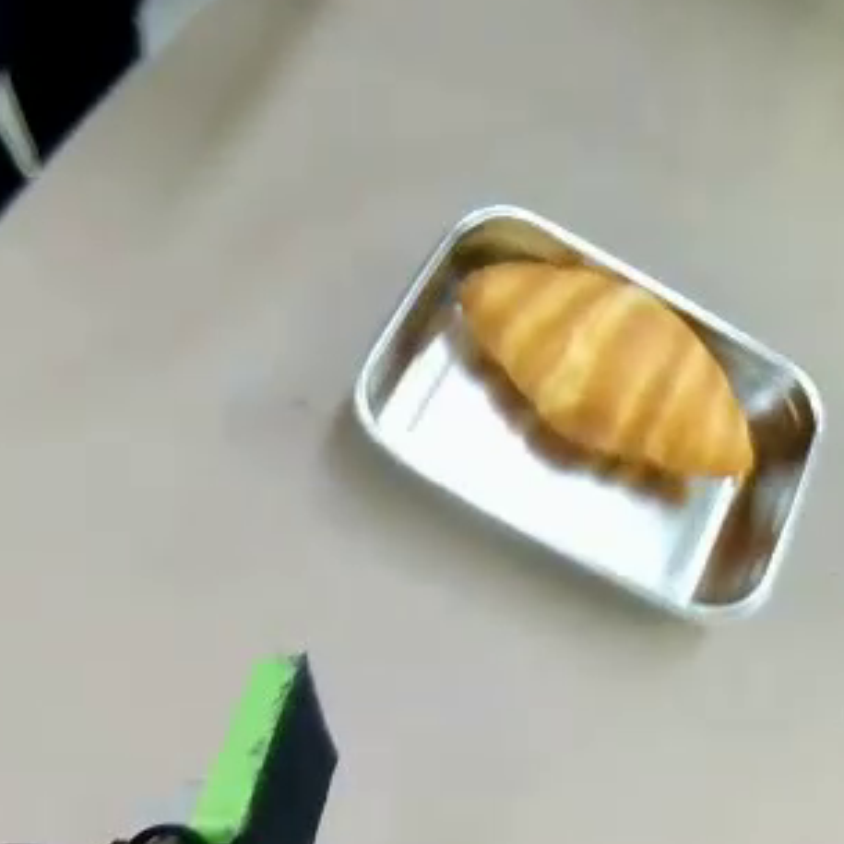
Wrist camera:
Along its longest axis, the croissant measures 0.131 m.
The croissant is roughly 0.071 m across.
